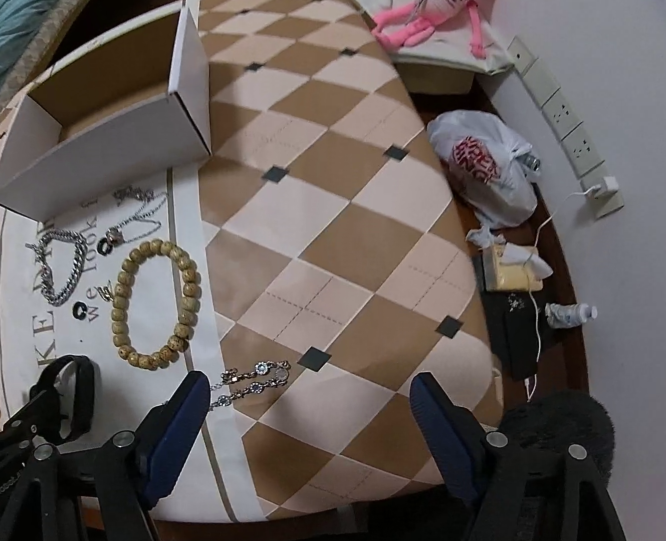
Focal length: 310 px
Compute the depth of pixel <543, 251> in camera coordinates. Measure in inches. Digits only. 24.9
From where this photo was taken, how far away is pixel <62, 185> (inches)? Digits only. 6.0
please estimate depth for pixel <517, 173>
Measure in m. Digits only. 0.529
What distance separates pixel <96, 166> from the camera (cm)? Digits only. 15.6
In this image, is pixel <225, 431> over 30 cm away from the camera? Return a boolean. False
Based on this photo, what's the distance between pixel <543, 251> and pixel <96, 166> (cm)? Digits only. 82.7
